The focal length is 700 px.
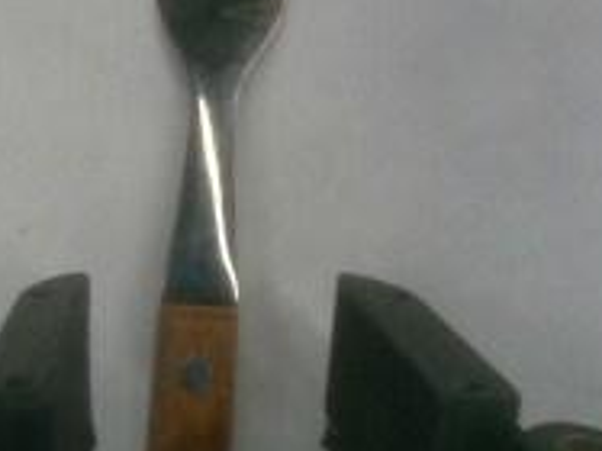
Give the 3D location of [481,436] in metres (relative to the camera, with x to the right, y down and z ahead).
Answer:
(0.018, 0.021, 0.074)

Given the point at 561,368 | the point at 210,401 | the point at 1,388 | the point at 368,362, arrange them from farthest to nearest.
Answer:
the point at 561,368, the point at 210,401, the point at 368,362, the point at 1,388

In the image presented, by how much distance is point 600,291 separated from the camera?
0.450ft

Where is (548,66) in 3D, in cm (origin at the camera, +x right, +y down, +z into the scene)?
(4.3, -2.8, 14.0)

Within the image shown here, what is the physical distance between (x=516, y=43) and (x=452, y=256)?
4.0 centimetres

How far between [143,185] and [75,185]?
0.041ft

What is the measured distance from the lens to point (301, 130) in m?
0.132

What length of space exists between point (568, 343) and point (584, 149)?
35mm

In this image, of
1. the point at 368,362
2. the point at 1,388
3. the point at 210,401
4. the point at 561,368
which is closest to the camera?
the point at 1,388

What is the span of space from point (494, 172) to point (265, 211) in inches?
1.62

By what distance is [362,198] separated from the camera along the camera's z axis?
13.2 cm

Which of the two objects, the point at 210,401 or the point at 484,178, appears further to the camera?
the point at 484,178

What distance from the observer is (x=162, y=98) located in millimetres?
129

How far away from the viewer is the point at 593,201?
0.455ft

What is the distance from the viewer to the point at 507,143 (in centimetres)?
13.7

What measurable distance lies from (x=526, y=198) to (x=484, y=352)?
2.9cm

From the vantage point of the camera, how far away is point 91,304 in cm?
12.3

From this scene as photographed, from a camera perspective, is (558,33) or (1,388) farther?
(558,33)

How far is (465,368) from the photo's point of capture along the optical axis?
0.261 ft

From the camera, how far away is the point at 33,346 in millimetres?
75

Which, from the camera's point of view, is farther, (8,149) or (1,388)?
(8,149)

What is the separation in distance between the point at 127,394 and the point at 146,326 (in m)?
0.013

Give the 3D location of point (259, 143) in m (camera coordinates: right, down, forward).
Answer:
(-0.008, -0.015, 0.131)
